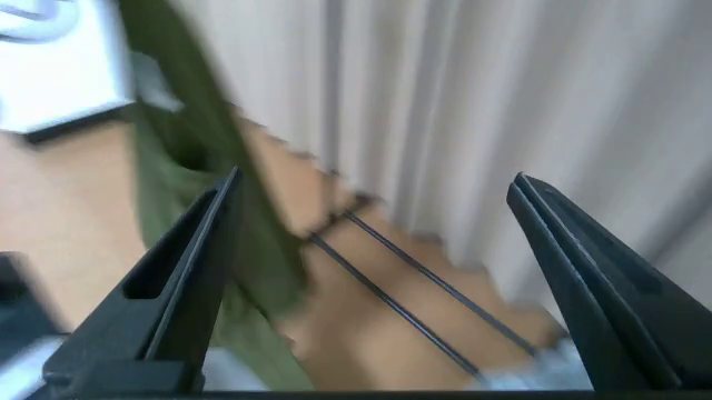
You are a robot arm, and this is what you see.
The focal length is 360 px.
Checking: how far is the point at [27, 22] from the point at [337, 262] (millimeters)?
1480mm
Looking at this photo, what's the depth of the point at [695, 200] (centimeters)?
65.9cm
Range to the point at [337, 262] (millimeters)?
1120mm
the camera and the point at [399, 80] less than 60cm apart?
No
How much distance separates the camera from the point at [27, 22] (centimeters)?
135.8cm
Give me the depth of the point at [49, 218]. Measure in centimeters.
126.4cm
